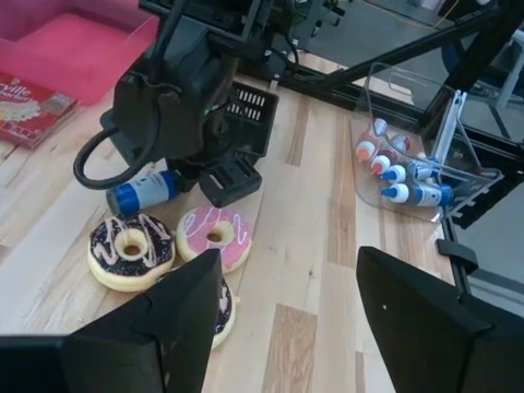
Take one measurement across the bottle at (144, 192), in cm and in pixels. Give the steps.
Real span ≈ 3.2 cm
Opposite edges: (140, 179), (150, 206)
Span in pixels = √((150 − 140)² + (206 − 179)²) = 29 px
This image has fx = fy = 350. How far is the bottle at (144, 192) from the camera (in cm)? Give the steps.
Depth = focal length × real span / span in pixels = 350 × 3.2 / 29 = 38.6 cm
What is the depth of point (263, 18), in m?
0.253
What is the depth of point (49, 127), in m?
0.444
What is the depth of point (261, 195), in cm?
47.6
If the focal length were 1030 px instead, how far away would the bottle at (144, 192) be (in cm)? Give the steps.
Depth = focal length × real span / span in pixels = 1030 × 3.2 / 29 = 113.7 cm
